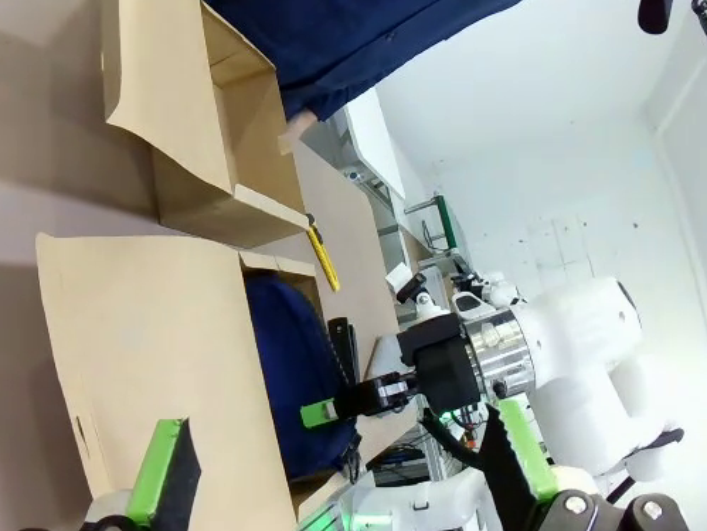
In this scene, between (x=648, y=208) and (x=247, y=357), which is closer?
(x=247, y=357)

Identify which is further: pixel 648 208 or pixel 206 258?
pixel 648 208

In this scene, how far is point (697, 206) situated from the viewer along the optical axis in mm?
3237

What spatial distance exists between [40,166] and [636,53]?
12.072ft

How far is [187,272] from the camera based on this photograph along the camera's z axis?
1.176ft

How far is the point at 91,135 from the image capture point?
1.337ft

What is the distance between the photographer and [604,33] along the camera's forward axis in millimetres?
2779

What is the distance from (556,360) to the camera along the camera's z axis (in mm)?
464

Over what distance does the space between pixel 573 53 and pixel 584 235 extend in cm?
137.2

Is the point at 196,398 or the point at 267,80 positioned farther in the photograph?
the point at 267,80

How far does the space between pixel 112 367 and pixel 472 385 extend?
325 mm

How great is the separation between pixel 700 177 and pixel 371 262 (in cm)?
323.1

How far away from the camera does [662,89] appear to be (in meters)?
3.350

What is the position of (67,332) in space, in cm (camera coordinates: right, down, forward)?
(-15.6, 3.5, 25.0)

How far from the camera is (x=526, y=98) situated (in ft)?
11.060

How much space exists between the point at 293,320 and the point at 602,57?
336.2 centimetres

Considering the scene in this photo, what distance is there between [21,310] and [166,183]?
0.209 metres

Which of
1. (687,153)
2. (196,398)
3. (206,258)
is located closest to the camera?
(196,398)

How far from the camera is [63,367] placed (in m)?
0.240

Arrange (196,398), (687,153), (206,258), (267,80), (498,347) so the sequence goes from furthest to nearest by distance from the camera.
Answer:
(687,153) → (267,80) → (498,347) → (206,258) → (196,398)

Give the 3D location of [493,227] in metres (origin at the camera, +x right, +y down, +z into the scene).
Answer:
(1.085, -0.300, 3.875)

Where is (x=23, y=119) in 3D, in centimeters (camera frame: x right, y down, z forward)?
(-25.4, -11.8, 33.2)

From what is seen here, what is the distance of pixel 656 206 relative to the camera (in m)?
3.495
